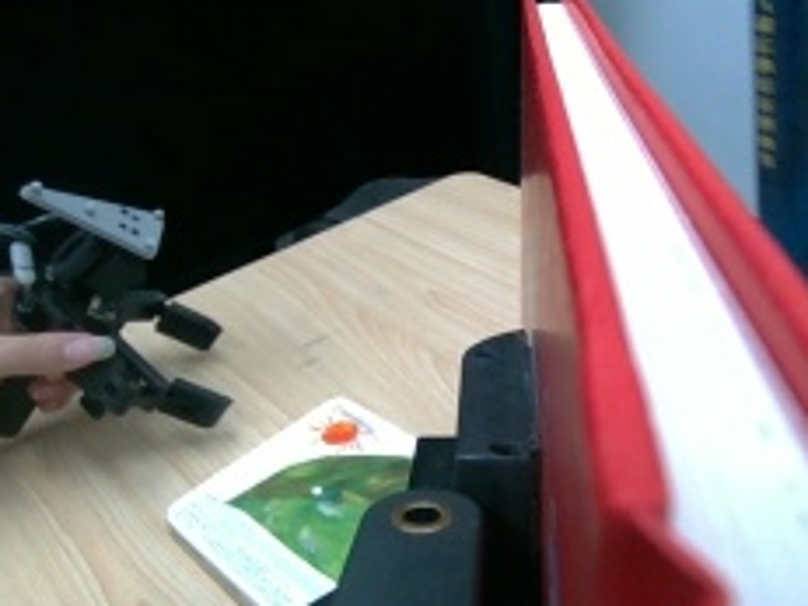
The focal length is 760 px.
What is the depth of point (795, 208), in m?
0.207
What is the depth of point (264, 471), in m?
0.437
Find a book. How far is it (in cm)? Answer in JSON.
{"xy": [267, 520], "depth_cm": 40.5}
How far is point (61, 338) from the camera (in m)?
0.414
